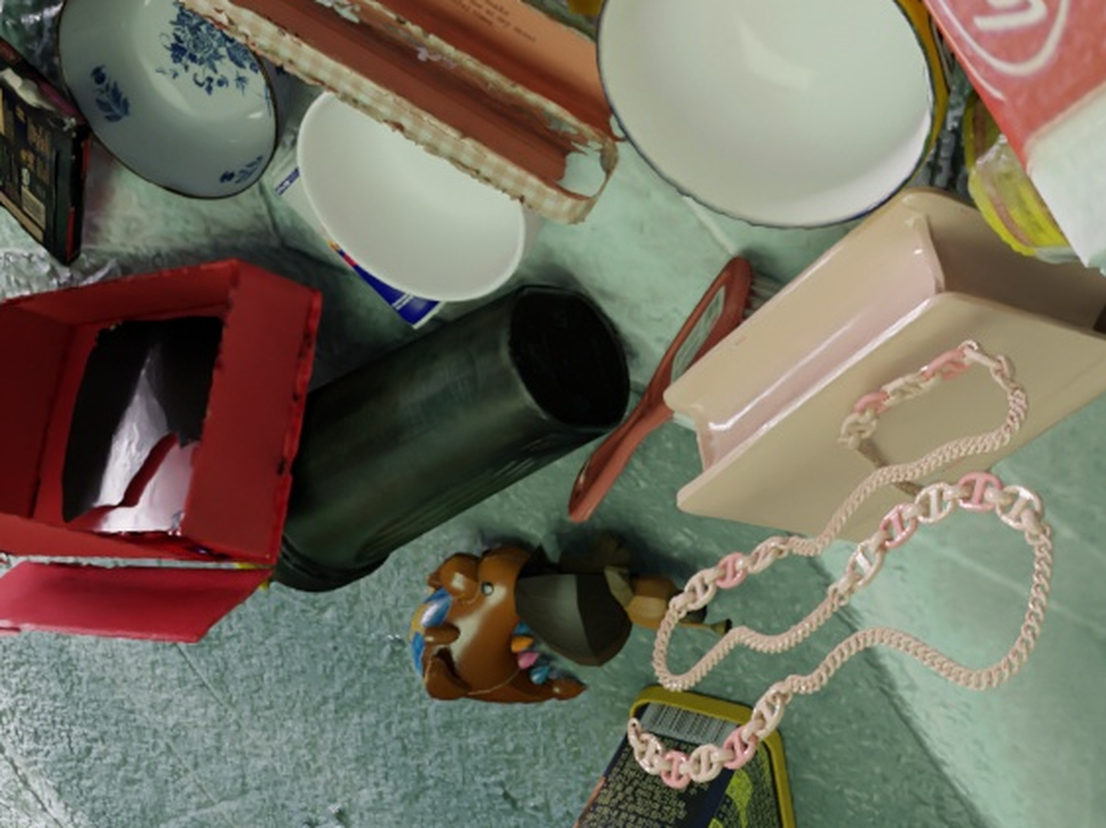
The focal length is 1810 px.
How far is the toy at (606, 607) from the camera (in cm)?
82.7
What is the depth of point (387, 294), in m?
0.778
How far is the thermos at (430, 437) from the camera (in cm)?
81.7
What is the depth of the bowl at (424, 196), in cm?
73.6
